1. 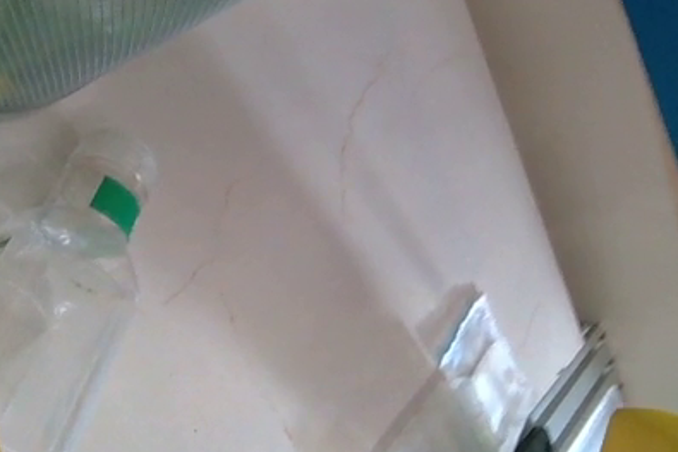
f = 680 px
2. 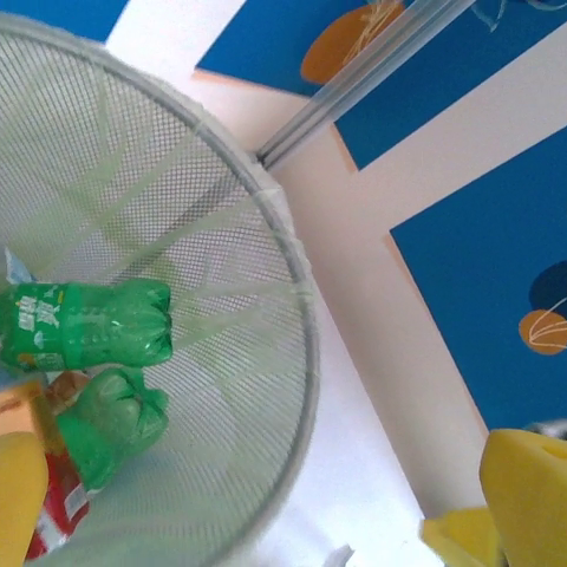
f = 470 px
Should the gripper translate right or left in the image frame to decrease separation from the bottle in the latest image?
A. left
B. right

A.

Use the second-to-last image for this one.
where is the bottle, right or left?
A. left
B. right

A.

